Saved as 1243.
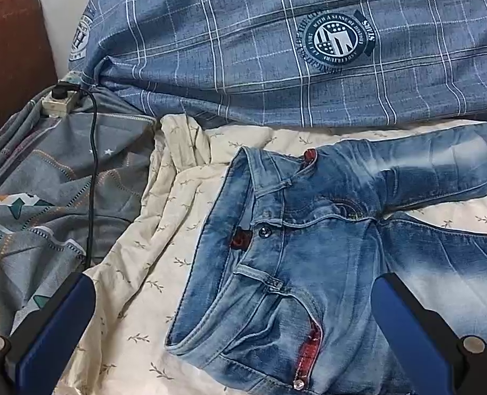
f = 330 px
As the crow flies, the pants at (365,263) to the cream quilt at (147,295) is 24.9 centimeters.
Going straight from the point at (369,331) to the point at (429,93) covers 49.4 centimeters.
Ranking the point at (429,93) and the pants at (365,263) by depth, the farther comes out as the point at (429,93).
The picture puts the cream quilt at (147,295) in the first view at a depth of 36.4 centimeters.
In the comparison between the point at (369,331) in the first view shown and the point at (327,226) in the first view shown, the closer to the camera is the point at (369,331) in the first view shown.
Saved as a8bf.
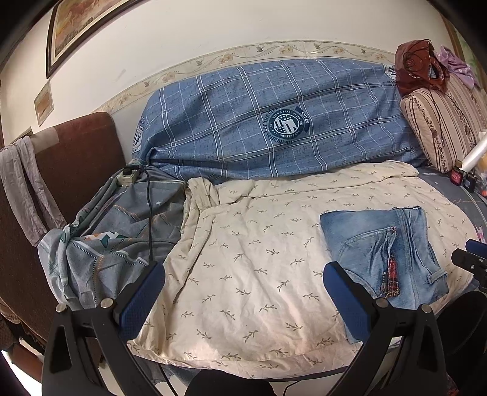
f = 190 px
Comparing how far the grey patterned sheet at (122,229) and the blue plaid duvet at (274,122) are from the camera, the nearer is the grey patterned sheet.
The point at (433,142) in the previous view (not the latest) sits 49.1 centimeters from the camera.
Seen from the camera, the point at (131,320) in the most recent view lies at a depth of 6.0 centimeters.
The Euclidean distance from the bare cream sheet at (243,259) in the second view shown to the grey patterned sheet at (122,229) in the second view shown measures 28.4 centimeters.
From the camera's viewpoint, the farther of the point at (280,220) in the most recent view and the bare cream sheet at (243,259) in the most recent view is the point at (280,220) in the most recent view.
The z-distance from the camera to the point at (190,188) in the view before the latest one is 53.3 centimeters.
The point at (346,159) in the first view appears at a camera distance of 46.3 centimeters.
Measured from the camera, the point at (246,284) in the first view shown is 32.1 centimeters away.
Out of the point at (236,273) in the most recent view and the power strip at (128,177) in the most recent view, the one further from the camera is the power strip at (128,177) in the most recent view.
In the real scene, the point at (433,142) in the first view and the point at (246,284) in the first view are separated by 41.2 centimeters, point to point.
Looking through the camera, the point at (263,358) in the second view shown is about 20.3 centimeters away.
